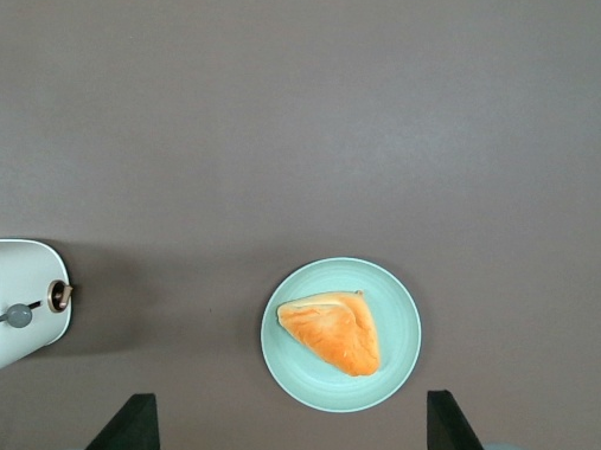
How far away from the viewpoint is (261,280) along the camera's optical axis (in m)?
0.587

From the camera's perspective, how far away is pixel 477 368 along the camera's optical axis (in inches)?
23.05

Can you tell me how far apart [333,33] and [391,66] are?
0.082m

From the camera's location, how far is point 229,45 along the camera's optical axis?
56.7 cm

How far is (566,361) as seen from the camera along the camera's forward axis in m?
0.581

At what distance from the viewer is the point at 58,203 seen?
58.9 centimetres

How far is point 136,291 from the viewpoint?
59.4cm

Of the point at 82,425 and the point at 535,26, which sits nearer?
the point at 535,26

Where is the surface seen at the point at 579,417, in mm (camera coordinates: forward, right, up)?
(586, 375, -260)

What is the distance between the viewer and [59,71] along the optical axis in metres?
0.577

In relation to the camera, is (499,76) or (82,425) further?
(82,425)

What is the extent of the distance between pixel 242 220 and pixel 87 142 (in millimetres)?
216

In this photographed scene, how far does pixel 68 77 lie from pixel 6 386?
16.04 inches

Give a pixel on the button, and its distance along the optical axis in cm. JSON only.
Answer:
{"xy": [21, 317], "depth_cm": 46.8}

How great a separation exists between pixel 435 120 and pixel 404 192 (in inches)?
3.86

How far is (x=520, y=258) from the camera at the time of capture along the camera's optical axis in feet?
1.880

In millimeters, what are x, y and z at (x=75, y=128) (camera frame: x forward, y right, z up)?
(582, -279, 120)
